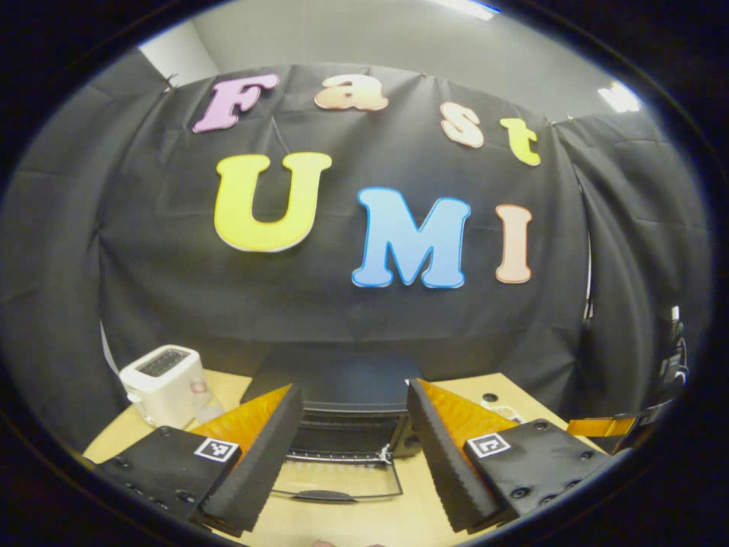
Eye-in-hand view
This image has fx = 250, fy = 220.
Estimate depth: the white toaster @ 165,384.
32.4 cm
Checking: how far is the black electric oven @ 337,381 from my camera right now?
41.8 cm
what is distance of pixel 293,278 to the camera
66.3 cm
